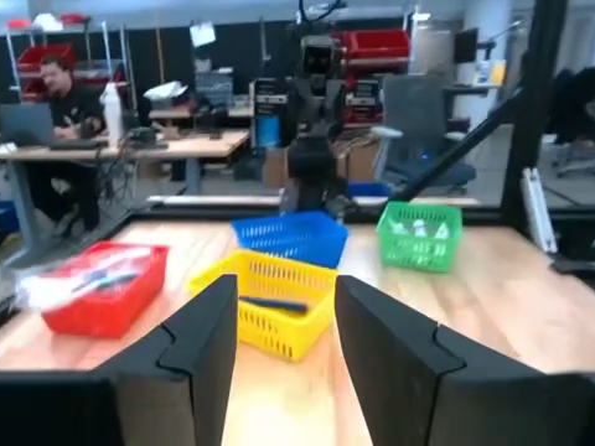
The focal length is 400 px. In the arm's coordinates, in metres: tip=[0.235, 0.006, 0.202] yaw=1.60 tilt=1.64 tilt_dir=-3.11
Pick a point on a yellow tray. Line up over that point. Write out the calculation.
Yellow tray: at (282, 335)
Spot straight below the gripper: below the image
Offset right in the image ≈ 0.015 m
Offset up in the image ≈ 0.242 m
Image right, in the arm's axes = (cos(yaw), sin(yaw)) = (cos(1.60), sin(1.60)) = (-0.029, 1.000)
Image up, in the arm's axes = (-sin(yaw), cos(yaw)) = (-1.000, -0.029)
Move = offset right * image right + offset up * image up = 0.015 * (-0.029, 1.000) + 0.242 * (-1.000, -0.029) = (-0.242, 0.008) m
New position = tip + move = (0.235, 0.006) + (-0.242, 0.008) = (-0.007, 0.014) m
Distance to move = sqrt((-0.242)^2 + 0.008^2) = 0.242 m
Already lined up (within 0.02 m)? 0.242 >= 0.02, so no
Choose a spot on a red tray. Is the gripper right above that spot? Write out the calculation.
Red tray: at (94, 288)
Spot straight below the gripper: below the image
Offset right in the image ≈ -0.189 m
Offset up in the image ≈ 0.308 m
Image right, in the arm's axes = (cos(yaw), sin(yaw)) = (cos(1.60), sin(1.60)) = (-0.029, 1.000)
Image up, in the arm's axes = (-sin(yaw), cos(yaw)) = (-1.000, -0.029)
Move = offset right * image right + offset up * image up = -0.189 * (-0.029, 1.000) + 0.308 * (-1.000, -0.029) = (-0.303, -0.198) m
New position = tip + move = (0.235, 0.006) + (-0.303, -0.198) = (-0.068, -0.192) m
Distance to move = sqrt((-0.303)^2 + (-0.198)^2) = 0.362 m
Lined up (within 0.02 m)? 0.362 >= 0.02, so no
